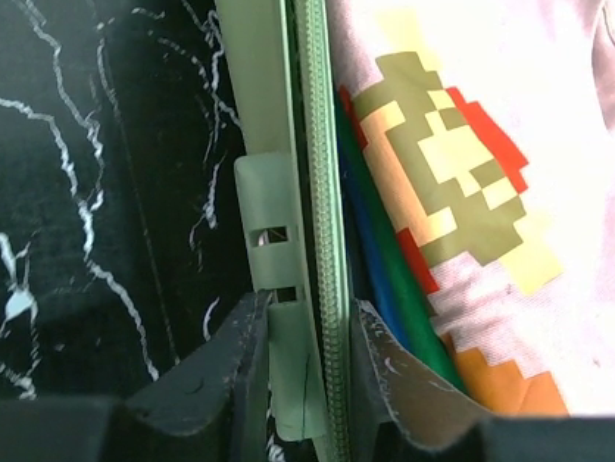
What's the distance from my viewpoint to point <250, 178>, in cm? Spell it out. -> fifteen centimetres
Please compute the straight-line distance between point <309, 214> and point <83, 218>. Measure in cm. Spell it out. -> eleven centimetres
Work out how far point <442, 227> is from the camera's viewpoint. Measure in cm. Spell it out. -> seventeen centimetres
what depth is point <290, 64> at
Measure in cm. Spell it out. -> fourteen centimetres
